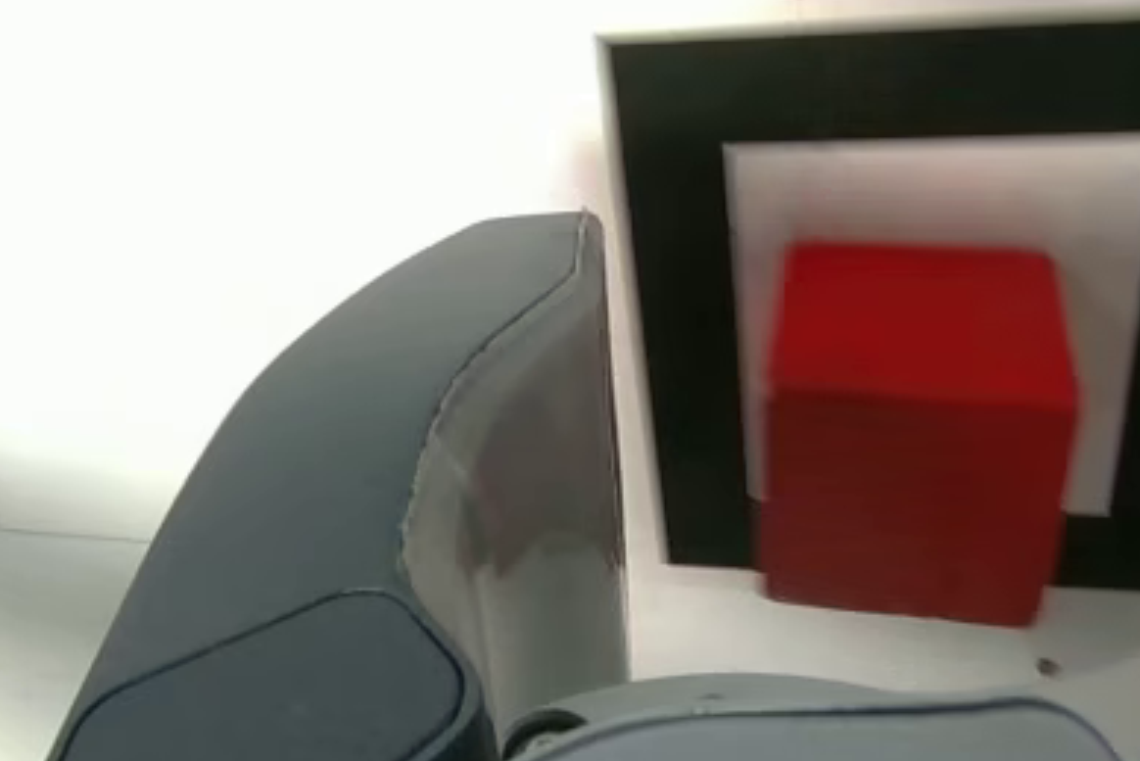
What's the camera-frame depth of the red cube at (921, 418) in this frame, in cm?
15.0cm from the camera.
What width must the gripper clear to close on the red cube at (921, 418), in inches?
Around 1.6in across.
